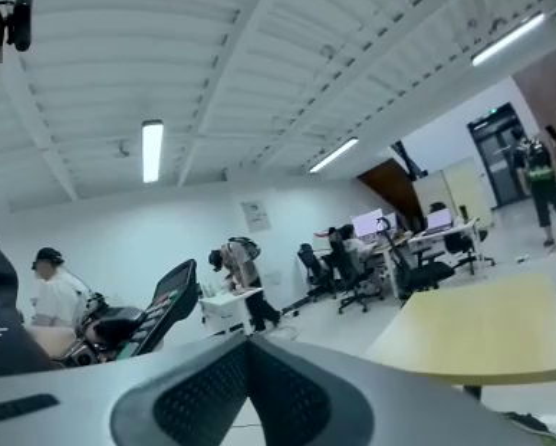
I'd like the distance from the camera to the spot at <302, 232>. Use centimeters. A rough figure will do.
450 cm from the camera.
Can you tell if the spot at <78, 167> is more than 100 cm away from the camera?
Yes.
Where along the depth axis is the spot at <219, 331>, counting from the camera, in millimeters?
The depth is 3125 mm.
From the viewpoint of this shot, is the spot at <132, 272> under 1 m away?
No.
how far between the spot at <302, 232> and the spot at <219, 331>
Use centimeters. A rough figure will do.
Somewhere around 251 cm.
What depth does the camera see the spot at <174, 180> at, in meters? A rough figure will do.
Roughly 3.44 m.
